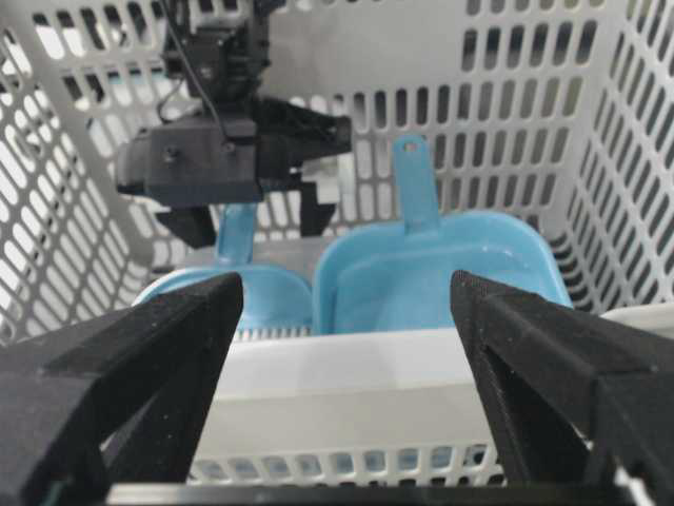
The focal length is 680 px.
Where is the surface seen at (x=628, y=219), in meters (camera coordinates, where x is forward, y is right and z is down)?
(0.433, 0.187, -0.027)

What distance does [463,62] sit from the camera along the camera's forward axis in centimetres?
47.0

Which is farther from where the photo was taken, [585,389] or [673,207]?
[673,207]

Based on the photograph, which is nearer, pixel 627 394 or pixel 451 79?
pixel 627 394

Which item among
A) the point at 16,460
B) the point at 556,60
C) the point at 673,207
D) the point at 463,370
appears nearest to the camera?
the point at 16,460

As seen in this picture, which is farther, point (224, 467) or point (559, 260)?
point (559, 260)

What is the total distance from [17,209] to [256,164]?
0.161m

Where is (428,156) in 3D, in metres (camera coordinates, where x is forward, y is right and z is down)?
(0.459, 0.064, -0.071)

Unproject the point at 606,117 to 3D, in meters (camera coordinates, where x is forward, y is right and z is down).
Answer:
(0.454, 0.181, -0.096)

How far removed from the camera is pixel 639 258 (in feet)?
1.371

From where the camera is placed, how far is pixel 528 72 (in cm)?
46.3

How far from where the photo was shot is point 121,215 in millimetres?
538

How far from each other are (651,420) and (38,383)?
0.242 ft

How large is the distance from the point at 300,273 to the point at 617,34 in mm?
258

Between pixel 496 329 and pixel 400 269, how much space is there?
30.8 cm

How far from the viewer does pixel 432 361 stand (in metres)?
0.215

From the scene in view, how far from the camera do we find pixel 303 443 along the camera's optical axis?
0.934 feet

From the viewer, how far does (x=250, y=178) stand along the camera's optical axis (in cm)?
36.6

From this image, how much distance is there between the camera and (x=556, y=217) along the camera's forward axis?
0.528 meters

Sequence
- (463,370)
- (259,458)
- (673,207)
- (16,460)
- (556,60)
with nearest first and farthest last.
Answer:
(16,460)
(463,370)
(259,458)
(673,207)
(556,60)

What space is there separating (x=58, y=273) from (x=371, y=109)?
9.48 inches

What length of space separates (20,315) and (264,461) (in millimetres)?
198

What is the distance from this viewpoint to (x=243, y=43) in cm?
37.5
